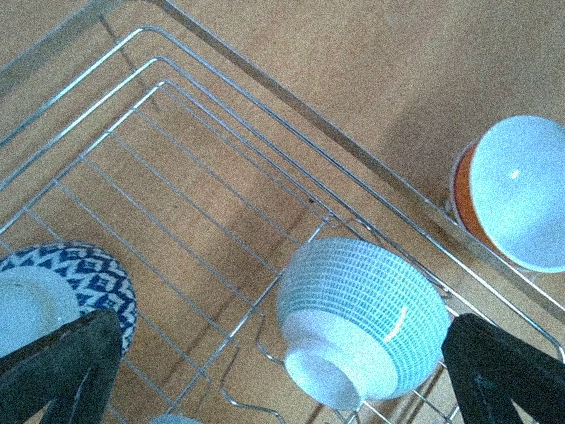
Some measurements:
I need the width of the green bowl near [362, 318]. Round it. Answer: 4 in.
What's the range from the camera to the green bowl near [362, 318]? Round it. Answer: 7 in.
